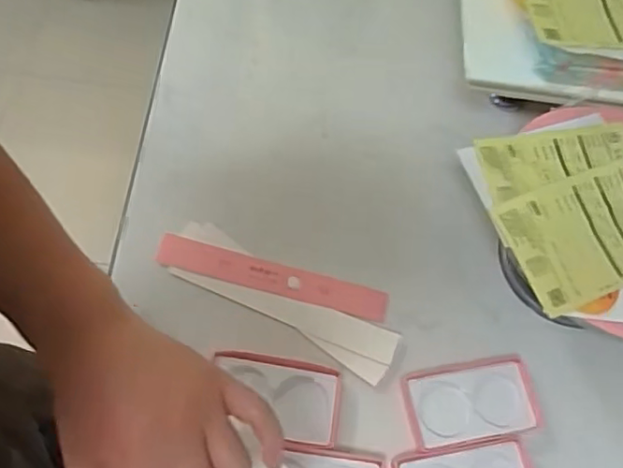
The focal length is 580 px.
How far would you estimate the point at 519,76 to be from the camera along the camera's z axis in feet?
2.264

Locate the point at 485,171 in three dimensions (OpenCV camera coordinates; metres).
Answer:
(0.190, -0.068, 0.638)

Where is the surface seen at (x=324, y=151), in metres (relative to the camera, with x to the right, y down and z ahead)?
(0.017, -0.112, 0.786)

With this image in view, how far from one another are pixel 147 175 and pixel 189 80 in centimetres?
17.0

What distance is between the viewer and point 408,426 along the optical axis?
2.105ft

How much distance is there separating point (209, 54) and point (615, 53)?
525mm

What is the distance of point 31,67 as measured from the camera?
1641mm

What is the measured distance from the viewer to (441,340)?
70.1 centimetres

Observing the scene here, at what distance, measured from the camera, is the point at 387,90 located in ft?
2.783

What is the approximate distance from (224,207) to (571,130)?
425 mm

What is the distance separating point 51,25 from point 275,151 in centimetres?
124.8

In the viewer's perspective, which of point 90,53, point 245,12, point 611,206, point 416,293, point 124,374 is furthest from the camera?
point 90,53

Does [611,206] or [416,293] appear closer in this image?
[611,206]

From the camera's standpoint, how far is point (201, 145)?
2.568 feet

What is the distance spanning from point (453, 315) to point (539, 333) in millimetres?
104

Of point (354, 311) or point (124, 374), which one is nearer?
point (124, 374)

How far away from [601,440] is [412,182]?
1.224ft

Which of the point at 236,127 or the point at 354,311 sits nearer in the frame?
the point at 354,311

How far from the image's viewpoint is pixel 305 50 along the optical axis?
0.866 meters

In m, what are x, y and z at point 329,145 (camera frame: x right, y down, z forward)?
(0.025, -0.120, 0.791)

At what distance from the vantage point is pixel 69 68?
5.439 ft

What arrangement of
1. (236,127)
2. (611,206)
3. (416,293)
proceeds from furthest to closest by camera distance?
(236,127)
(416,293)
(611,206)

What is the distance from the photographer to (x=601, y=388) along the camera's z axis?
66.7cm
